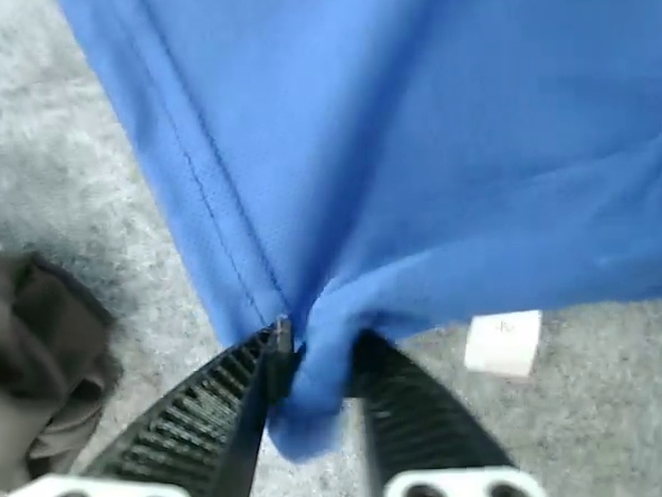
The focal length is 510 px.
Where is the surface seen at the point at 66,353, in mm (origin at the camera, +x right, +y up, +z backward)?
(-71, -28, -135)

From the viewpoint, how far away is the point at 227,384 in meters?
0.102

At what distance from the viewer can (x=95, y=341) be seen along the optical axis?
0.473ft

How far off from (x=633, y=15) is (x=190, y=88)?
0.106m

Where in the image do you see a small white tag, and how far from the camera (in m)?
(501,341), 0.141 m

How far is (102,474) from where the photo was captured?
7.8 centimetres

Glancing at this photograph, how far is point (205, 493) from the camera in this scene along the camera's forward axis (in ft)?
0.248

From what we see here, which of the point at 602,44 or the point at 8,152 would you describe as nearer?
the point at 602,44

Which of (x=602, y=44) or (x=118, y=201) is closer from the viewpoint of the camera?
(x=602, y=44)

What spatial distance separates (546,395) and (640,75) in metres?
0.086

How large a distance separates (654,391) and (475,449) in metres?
0.086

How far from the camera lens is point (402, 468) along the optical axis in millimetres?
81

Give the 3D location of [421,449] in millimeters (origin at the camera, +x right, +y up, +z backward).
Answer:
(15, -33, -85)

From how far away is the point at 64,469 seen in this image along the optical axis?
16.9 cm

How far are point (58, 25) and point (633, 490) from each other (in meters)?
0.209

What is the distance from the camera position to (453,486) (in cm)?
7.5

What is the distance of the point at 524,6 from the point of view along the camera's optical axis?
118 millimetres
